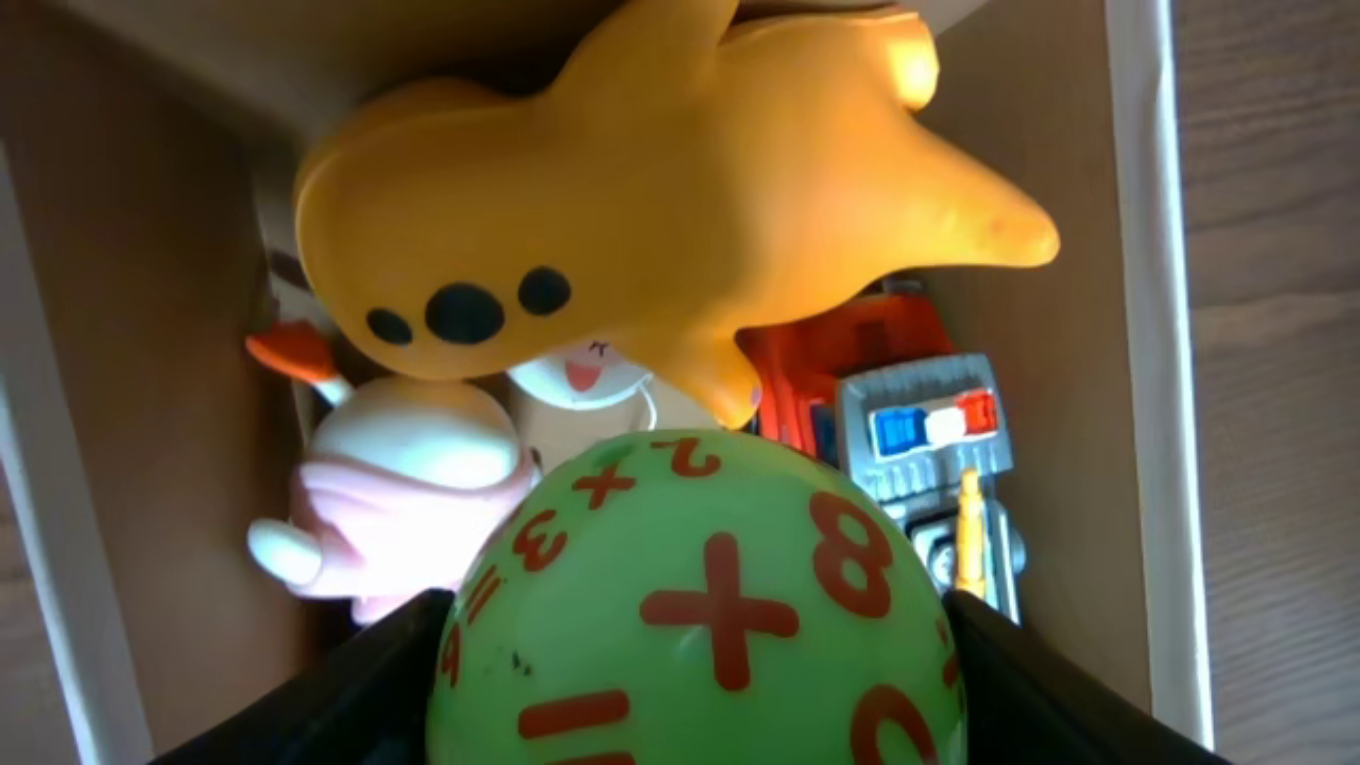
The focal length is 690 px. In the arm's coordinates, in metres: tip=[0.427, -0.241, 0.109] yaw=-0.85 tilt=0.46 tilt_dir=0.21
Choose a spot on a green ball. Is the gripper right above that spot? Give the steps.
Green ball: pixel (695, 619)
Spot straight below the gripper: (679, 628)
Gap right in the picture ≈ -0.005 m (measured parallel to the ground, though from here the point appears right of the landing spot)
Gap up in the picture ≈ 0.012 m
Picture right, in the arm's axes = (cos(yaw), sin(yaw)) = (cos(-0.85), sin(-0.85)) = (0.660, -0.751)
Picture up, in the arm's axes = (-sin(yaw), cos(yaw)) = (0.751, 0.660)
Move = gap right × picture right + gap up × picture up = -0.005 × (0.660, -0.751) + 0.012 × (0.751, 0.660) = (0.006, 0.012) m
Target = tip + move = (0.427, -0.241) + (0.006, 0.012) = (0.433, -0.229) m
Distance to move = √(0.006² + 0.012²) = 0.013 m
Lined up (within 0.02 m)? 0.013 < 0.02, so yes
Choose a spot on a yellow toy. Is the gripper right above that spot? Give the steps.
Yellow toy: pixel (653, 209)
Spot straight below the gripper: (679, 628)
Gap right in the picture ≈ 0.004 m
Gap up in the picture ≈ 0.065 m
Picture right, in the arm's axes = (cos(yaw), sin(yaw)) = (cos(-0.85), sin(-0.85)) = (0.660, -0.751)
Picture up, in the arm's axes = (-sin(yaw), cos(yaw)) = (0.751, 0.660)
Move = gap right × picture right + gap up × picture up = 0.004 × (0.660, -0.751) + 0.065 × (0.751, 0.660) = (0.051, 0.040) m
Target = tip + move = (0.427, -0.241) + (0.051, 0.040) = (0.478, -0.201) m
Distance to move = √(0.051² + 0.040²) = 0.065 m
Lined up (within 0.02 m)? 0.065 ≥ 0.02, so no
